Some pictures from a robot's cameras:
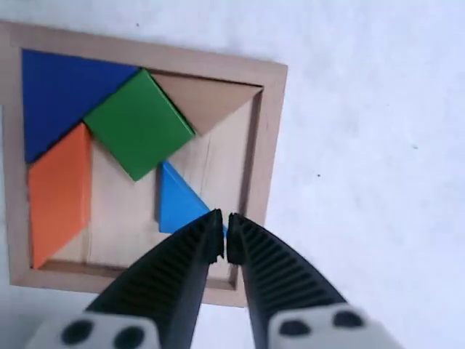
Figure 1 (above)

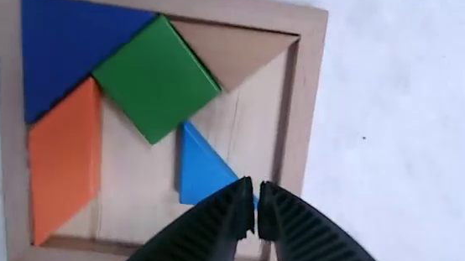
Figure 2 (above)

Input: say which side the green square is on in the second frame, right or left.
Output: left
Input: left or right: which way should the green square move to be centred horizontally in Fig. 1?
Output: right
